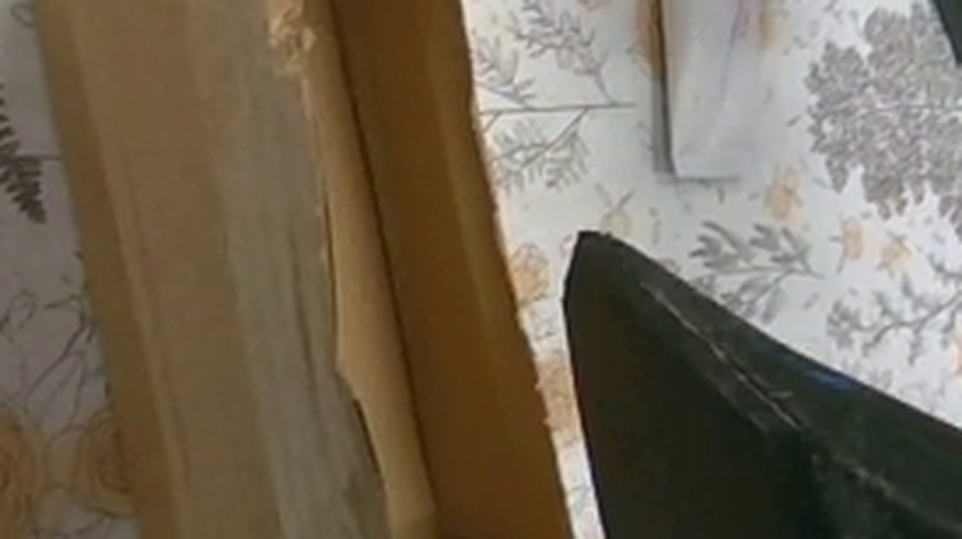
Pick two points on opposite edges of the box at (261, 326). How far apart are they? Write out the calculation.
Real size ≈ 10.0 cm
Edges: (110, 358), (504, 277)
Apparent size = sqrt((504 - 110)^2 + (358 - 277)^2) = 402 px
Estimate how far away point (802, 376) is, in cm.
10.3
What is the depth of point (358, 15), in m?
0.368
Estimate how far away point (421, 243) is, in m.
0.361
